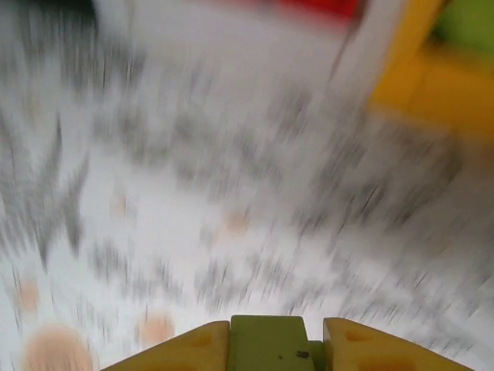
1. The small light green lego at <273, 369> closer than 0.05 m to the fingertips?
yes
